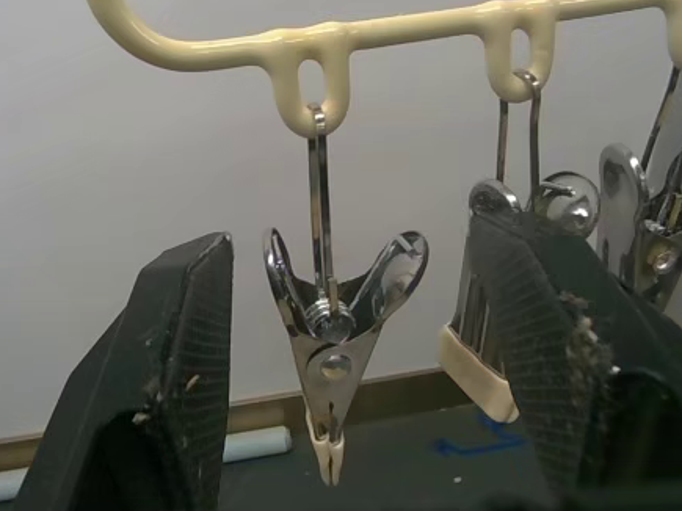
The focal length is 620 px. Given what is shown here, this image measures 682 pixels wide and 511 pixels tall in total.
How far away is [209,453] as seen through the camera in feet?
0.27

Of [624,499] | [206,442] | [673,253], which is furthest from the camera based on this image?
[673,253]

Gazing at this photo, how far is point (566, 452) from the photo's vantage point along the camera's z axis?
0.07 meters

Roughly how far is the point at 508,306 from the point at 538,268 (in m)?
0.01

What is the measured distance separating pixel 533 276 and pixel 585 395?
0.67 inches

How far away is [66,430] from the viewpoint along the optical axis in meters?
0.06

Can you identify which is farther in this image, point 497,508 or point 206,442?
point 206,442

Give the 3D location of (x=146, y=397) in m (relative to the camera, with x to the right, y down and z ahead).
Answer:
(-0.021, 0.015, 0.066)

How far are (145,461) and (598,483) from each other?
5.0 centimetres

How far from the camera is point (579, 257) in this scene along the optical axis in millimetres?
81

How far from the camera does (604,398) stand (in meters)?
0.07

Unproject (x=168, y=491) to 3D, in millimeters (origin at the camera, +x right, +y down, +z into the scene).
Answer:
(-20, 27, 71)

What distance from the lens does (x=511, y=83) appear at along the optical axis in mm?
164

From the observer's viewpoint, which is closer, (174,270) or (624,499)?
(624,499)

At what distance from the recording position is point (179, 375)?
71 millimetres

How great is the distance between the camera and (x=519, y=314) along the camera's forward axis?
86mm

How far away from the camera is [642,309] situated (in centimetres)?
7.4

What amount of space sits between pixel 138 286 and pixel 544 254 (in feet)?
0.17

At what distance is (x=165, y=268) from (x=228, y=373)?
2.0 cm

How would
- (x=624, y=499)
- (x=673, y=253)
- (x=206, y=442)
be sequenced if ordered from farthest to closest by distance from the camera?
(x=673, y=253), (x=206, y=442), (x=624, y=499)

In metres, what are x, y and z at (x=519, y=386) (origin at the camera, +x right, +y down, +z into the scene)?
(0.025, 0.018, 0.089)

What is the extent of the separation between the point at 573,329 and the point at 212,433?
0.155 feet
